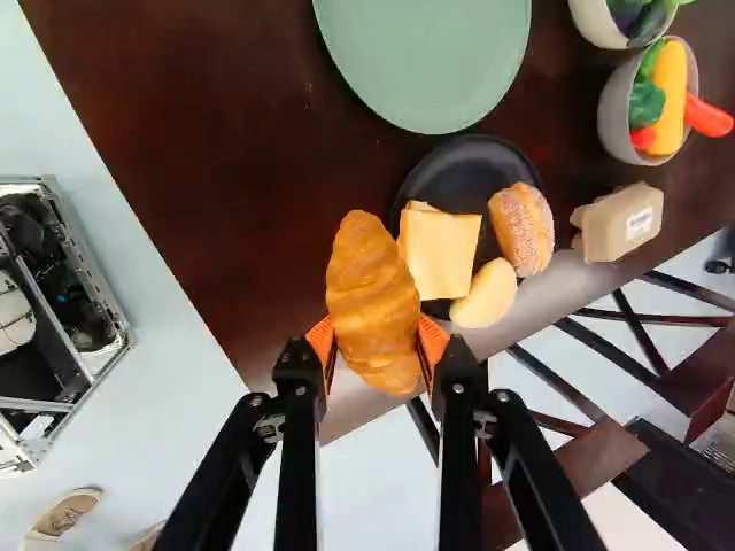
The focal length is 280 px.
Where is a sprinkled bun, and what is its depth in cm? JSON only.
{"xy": [524, 230], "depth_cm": 35.3}
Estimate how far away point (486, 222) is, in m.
0.394
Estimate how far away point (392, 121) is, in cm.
30.1
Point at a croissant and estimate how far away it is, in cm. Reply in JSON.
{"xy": [373, 303], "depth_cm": 16.4}
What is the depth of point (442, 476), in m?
0.093
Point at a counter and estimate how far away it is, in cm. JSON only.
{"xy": [196, 148], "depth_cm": 26.1}
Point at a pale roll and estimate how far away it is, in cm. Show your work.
Location: (485, 294)
Endpoints: (463, 327), (512, 266)
Apparent span = √((512 - 463)² + (327 - 266)²) = 78 px
Physical span ≈ 10.8 cm
Distance = focal length × physical span / apparent span = 280 × 10.8 / 78 = 38.8 cm
